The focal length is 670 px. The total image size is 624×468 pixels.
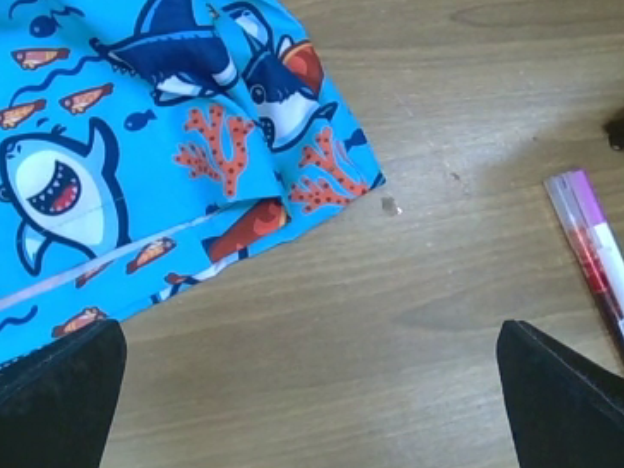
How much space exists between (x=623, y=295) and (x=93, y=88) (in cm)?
28.1

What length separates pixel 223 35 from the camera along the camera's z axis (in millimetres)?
299

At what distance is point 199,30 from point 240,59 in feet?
0.09

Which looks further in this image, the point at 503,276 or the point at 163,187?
the point at 503,276

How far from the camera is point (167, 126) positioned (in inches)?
12.17

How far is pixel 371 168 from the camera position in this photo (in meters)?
0.32

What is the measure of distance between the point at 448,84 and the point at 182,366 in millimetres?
191

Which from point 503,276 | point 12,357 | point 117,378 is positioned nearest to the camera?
point 117,378

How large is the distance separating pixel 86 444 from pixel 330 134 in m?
0.21

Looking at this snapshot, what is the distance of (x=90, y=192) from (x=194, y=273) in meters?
0.06

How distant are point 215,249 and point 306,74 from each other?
0.09 metres

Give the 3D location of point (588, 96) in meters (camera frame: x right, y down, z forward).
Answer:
(0.149, -0.074, 0.358)

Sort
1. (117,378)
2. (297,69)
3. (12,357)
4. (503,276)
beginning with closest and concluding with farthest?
(117,378) → (12,357) → (297,69) → (503,276)

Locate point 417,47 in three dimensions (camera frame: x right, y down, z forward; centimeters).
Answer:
(5.3, -9.5, 34.1)

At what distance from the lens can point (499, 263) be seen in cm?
34.3

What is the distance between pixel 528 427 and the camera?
12.6 cm

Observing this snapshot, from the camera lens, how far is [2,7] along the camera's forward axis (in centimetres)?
28.2

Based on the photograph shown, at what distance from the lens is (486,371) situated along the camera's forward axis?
339 mm

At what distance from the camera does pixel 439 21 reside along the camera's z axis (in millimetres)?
343

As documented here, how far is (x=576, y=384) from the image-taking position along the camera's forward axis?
10.2 cm

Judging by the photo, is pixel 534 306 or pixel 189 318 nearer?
pixel 189 318

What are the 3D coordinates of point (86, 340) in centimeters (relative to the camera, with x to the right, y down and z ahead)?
(-4.4, 2.1, 13.3)

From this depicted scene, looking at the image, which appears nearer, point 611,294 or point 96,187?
point 96,187
